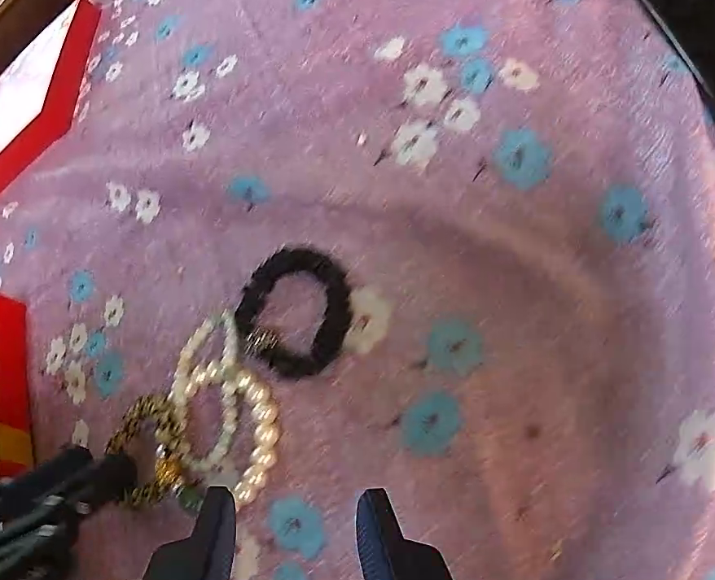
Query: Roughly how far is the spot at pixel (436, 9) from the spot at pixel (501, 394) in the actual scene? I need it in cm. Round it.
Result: 21 centimeters
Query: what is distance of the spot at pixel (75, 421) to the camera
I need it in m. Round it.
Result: 0.25 meters
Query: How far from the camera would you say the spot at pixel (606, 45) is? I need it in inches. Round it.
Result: 8 inches
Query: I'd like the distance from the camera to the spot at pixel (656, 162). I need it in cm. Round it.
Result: 17 centimeters
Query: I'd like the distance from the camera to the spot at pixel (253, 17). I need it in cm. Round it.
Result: 32 centimeters
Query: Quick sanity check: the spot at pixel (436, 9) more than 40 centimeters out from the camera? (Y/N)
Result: N
